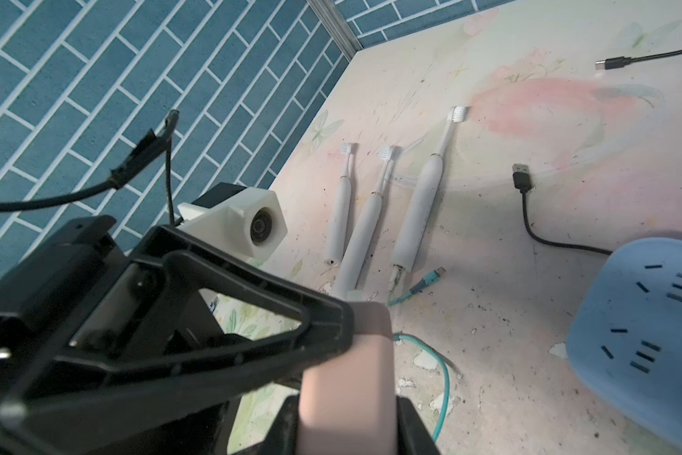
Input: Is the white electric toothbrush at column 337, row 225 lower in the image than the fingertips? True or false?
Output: False
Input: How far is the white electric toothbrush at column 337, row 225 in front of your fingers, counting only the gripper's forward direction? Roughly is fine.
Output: Roughly 13 in
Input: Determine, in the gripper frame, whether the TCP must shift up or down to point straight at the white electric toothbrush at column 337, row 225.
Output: Down
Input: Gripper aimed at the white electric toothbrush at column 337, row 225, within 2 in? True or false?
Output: False
